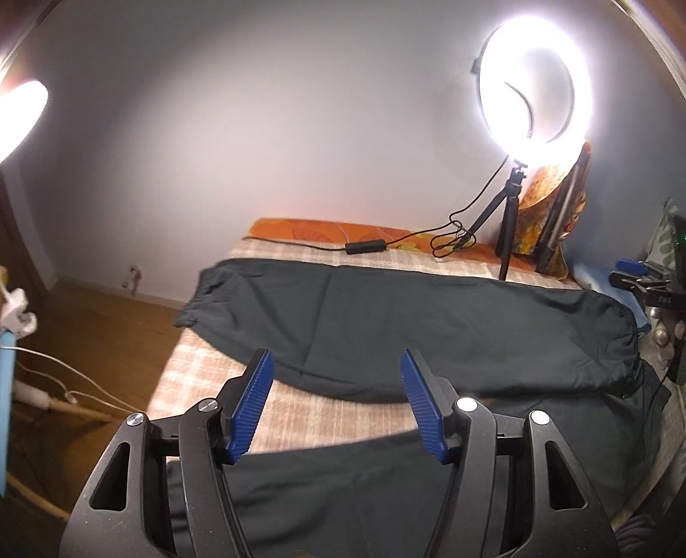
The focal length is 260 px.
**Question:** Does the camera see the pants seen at (x=407, y=326) from a shorter distance than the small black tripod seen at (x=510, y=223)?
[A] Yes
[B] No
**Answer:** A

**Question:** If I'm looking through this camera, how far away is the spot at (x=409, y=337)?
[A] 31 cm
[B] 147 cm
[C] 68 cm
**Answer:** A

**Question:** Check: the bed seen at (x=202, y=378) nearer than 50 cm to camera?
[A] Yes
[B] No
**Answer:** A

